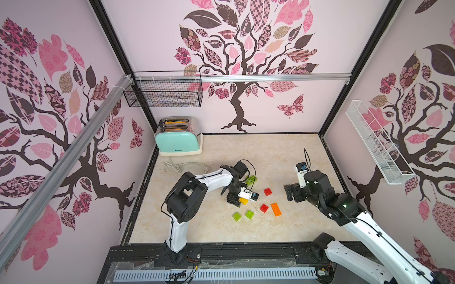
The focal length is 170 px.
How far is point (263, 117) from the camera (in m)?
1.186
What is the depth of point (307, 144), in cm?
118.3
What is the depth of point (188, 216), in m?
0.516
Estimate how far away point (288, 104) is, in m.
1.110
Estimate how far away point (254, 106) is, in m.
1.120
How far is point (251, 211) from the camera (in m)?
0.883
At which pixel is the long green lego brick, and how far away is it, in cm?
(250, 181), 95.6 cm
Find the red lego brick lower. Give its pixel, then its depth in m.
(264, 208), 0.872 m
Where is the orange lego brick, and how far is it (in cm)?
(277, 211), 87.4 cm
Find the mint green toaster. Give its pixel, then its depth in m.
(173, 133), 1.006 m
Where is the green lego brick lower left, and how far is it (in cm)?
(237, 216), 85.3 cm
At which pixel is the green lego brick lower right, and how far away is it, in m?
(249, 214), 0.856 m
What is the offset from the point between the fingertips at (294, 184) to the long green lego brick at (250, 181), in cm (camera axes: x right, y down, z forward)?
-17.2, 2.5, 19.8
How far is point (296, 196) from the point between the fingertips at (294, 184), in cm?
10.7
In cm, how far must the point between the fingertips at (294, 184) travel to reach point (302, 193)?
11.5
